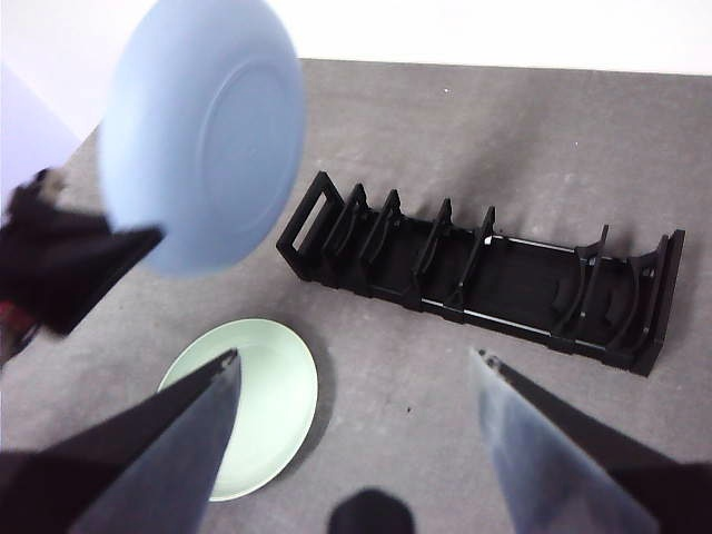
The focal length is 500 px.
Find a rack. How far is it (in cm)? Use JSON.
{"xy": [478, 273], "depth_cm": 57.5}
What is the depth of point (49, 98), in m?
1.42
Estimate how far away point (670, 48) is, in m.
0.63
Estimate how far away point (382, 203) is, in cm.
68.0
